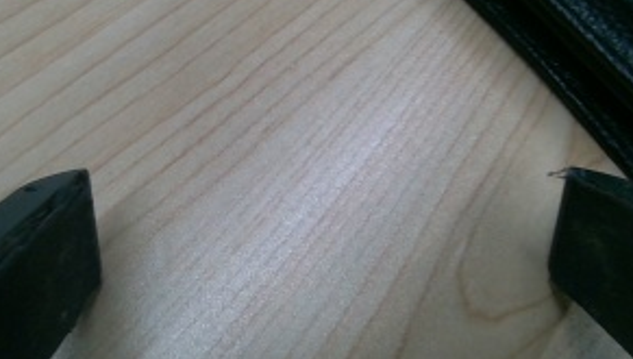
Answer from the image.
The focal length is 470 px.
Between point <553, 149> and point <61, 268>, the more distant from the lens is point <553, 149>.
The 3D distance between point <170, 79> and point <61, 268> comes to 2.3 in.
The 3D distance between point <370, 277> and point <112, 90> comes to 2.9 in.
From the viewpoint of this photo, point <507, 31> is 4.7 in away.
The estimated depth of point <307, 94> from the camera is 4.4 in.
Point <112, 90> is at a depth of 4.3 in.
